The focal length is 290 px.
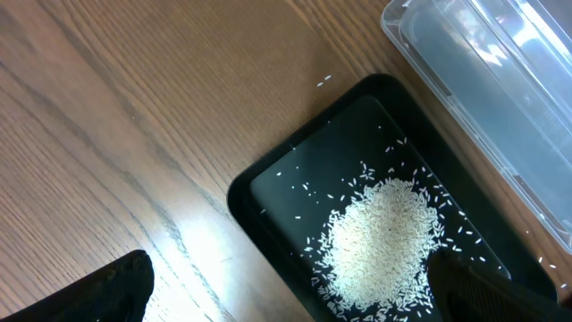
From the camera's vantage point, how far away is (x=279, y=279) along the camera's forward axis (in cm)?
28.5

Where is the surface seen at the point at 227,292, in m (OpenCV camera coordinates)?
(-0.060, 0.128, 0.283)

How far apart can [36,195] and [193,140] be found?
16.1cm

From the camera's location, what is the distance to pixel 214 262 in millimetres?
283

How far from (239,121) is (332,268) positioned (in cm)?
17.1

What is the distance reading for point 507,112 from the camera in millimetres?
292

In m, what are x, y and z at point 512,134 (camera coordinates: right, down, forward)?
(0.228, -0.027, 0.292)

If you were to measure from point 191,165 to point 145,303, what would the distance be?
0.200 m

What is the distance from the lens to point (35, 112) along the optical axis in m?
0.280

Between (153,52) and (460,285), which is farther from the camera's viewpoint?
(153,52)

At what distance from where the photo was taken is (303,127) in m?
0.281

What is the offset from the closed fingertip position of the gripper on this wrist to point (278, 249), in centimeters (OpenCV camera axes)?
(-0.9, 5.2, 18.7)

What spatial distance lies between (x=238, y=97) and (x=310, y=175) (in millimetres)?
105

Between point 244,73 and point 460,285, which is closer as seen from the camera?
point 460,285

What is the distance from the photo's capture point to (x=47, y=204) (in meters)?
0.279

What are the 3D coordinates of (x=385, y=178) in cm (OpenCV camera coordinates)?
(9.7, 1.7, 28.8)

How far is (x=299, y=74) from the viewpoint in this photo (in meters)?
0.289

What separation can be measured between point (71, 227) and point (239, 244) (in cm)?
16.4

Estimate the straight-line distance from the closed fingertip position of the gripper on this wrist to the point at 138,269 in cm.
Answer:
4.6

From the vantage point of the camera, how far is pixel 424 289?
28.7 centimetres

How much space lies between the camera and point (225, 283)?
28.3 centimetres

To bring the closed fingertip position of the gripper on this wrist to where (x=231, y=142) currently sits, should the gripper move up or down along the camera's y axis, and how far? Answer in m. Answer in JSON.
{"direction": "up", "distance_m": 0.052}

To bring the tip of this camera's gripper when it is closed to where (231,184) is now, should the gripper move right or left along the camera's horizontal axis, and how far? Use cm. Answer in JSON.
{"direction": "left", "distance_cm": 5.3}

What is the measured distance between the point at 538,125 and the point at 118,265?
375mm

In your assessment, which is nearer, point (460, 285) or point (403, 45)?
point (460, 285)
